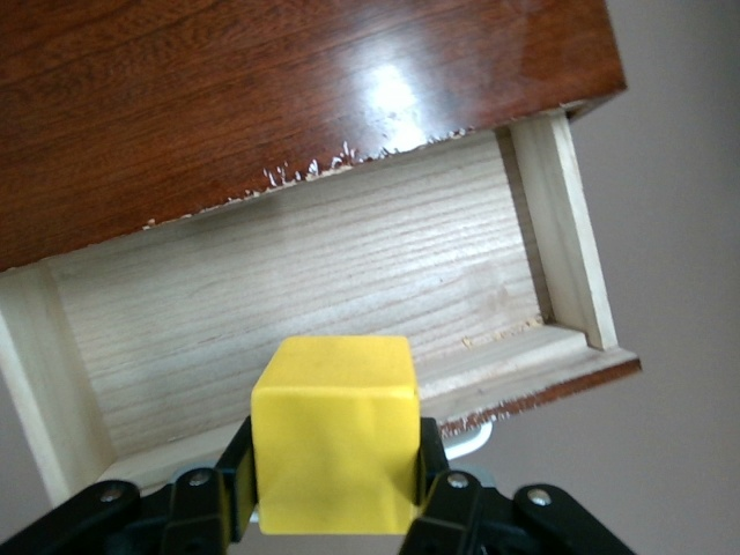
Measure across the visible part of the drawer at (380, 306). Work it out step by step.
Physical size ~ 32.7 cm
Endpoints: (19, 413), (594, 243)
Size in pixels = sqrt((594 - 19)**2 + (413 - 243)**2) = 600 px
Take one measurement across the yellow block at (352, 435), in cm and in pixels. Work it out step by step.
Physical size ~ 4.8 cm
Endpoints: (253, 435), (419, 435)
Size in pixels = 419 - 253 = 166 px
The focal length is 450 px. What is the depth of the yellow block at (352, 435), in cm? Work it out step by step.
Distance from the camera = focal length * physical size / size in pixels = 450 * 4.8 / 166 = 13.0 cm
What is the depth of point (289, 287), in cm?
28.8
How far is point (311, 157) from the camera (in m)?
0.200
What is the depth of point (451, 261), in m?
0.298
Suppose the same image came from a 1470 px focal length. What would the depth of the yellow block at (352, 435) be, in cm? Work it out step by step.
Distance from the camera = focal length * physical size / size in pixels = 1470 * 4.8 / 166 = 42.5 cm
